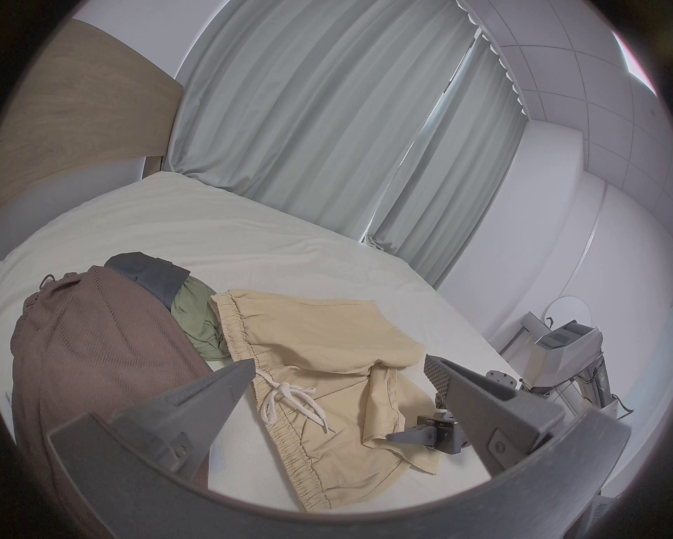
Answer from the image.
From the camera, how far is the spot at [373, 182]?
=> I'd say 120.8 centimetres.
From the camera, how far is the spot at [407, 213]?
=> I'd say 142.7 centimetres.
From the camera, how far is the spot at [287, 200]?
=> I'd say 110.8 centimetres.
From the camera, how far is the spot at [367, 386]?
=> I'd say 29.9 centimetres.
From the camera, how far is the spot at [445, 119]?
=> I'd say 102.3 centimetres.
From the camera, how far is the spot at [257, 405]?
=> I'd say 18.0 centimetres.
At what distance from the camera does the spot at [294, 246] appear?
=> Maybe 69.2 centimetres.
